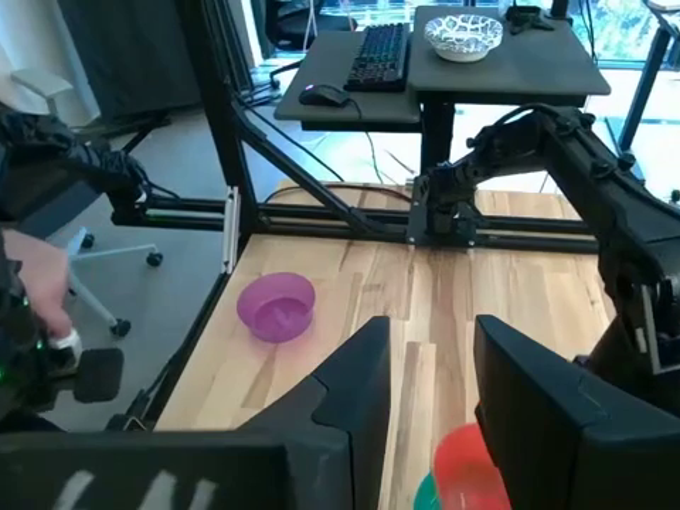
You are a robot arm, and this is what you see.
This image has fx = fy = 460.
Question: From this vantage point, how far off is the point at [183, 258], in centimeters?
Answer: ~219.5 cm

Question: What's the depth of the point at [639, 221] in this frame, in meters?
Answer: ~0.324 m

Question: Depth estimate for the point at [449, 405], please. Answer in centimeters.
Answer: ~60.8 cm

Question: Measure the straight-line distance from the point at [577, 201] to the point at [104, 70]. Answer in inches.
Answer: ~134.5 in

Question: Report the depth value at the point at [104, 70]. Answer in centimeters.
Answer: ~311.4 cm

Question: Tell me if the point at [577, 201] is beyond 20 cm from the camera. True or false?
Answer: True

